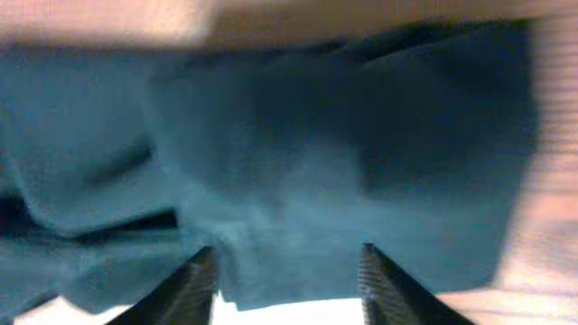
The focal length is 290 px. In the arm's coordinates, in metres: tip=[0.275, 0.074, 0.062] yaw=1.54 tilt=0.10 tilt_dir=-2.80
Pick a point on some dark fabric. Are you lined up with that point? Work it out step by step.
Dark fabric: pixel (313, 149)
Spot straight below the gripper: (290, 196)
Offset right in the image ≈ 0.010 m
Offset up in the image ≈ 0.023 m
Image right, in the arm's axes = (cos(yaw), sin(yaw)) = (cos(1.54), sin(1.54)) = (0.031, 1.000)
Image up, in the arm's axes = (-sin(yaw), cos(yaw)) = (-1.000, 0.031)
Move = offset right × image right + offset up × image up = 0.010 × (0.031, 1.000) + 0.023 × (-1.000, 0.031) = (-0.023, 0.011) m
New position = tip + move = (0.275, 0.074) + (-0.023, 0.011) = (0.252, 0.085) m
Length of the move = √((-0.023)² + 0.011²) = 0.025 m
Lined up (within 0.02 m)? 0.025 ≥ 0.02, so no
